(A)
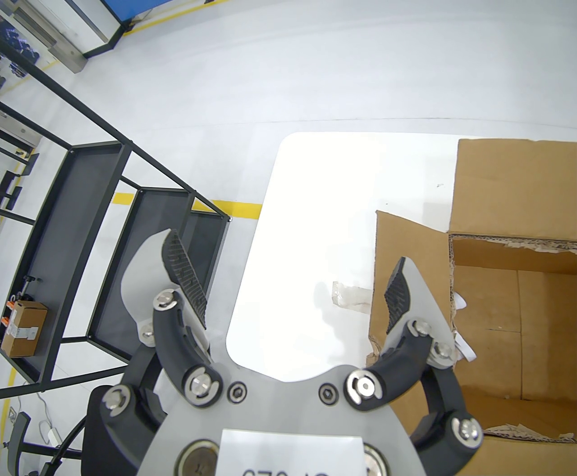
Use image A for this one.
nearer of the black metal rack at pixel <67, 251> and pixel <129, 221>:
the black metal rack at pixel <67, 251>
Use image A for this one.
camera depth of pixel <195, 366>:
6.9 cm
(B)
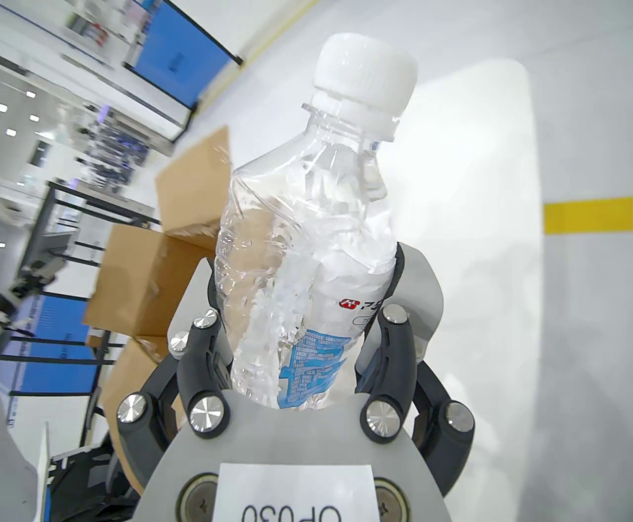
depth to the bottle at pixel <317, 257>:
8.4 cm
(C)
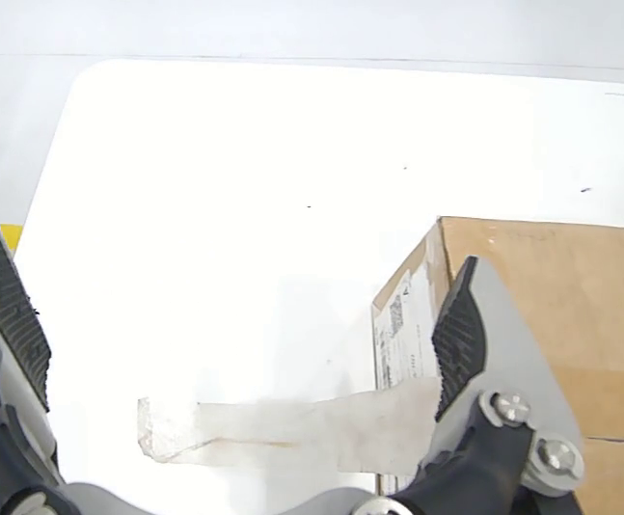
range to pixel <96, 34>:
132.3 cm
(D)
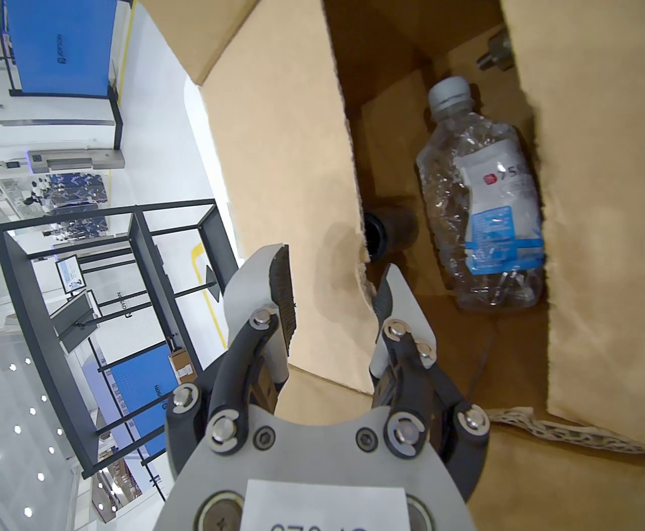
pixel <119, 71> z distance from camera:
258.1 cm
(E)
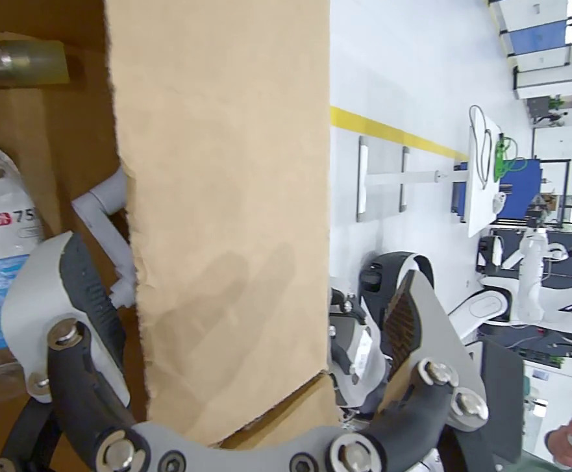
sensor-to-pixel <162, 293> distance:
10.6 cm
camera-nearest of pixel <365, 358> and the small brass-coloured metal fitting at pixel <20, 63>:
the small brass-coloured metal fitting at pixel <20, 63>
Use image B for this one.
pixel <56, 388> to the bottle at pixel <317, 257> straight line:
443.8 cm
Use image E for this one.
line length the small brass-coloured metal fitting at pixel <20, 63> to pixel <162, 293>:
17.6 cm
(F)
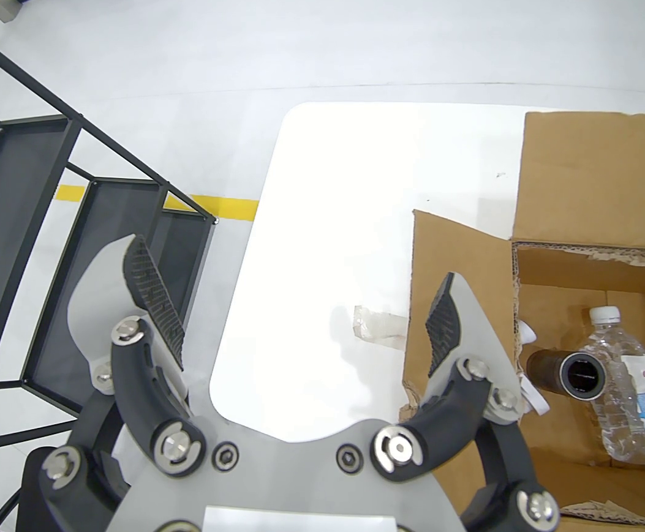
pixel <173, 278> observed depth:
110.1 cm
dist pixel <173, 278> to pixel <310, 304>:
84.8 cm
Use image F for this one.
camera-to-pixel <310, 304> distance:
47.3 cm
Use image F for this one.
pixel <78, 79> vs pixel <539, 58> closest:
pixel <539, 58>
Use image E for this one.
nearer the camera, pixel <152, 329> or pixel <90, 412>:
pixel <90, 412>
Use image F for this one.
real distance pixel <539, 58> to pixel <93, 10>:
288.5 cm
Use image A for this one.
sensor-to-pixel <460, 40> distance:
120.4 cm
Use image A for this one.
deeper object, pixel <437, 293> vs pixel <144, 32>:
pixel <144, 32>
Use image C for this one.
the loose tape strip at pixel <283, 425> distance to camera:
38.5 cm
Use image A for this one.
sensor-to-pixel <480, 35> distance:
117.4 cm
